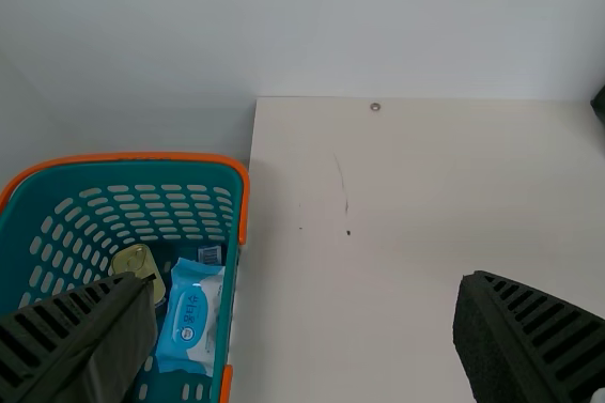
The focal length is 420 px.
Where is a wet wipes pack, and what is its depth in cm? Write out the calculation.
Location: (185, 349)
Opposite edges: (183, 370), (195, 262)
Size in the image = √((195 - 183)² + (370 - 262)²) = 109 px
True size ≈ 14.3 cm
Depth = focal length · true size / size in the image = 420 · 14.3 / 109 = 55.1 cm
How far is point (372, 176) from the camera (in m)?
0.537
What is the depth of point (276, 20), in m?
0.496
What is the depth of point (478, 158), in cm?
55.4
